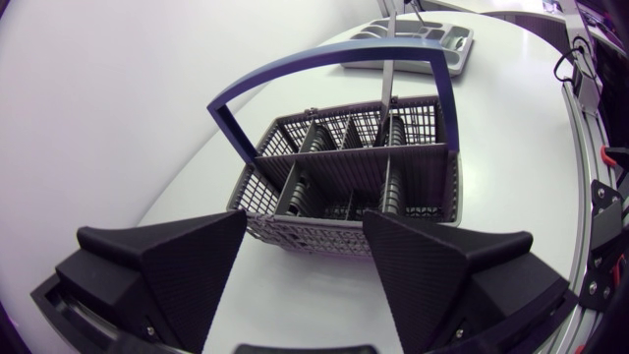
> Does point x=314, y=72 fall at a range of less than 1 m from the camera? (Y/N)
Y
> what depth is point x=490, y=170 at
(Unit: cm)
22.8 cm
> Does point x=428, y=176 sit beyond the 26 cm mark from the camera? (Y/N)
N
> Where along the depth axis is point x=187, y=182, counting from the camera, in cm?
55.6 cm
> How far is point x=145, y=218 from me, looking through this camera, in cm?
54.3 cm
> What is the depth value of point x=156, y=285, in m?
0.041 m
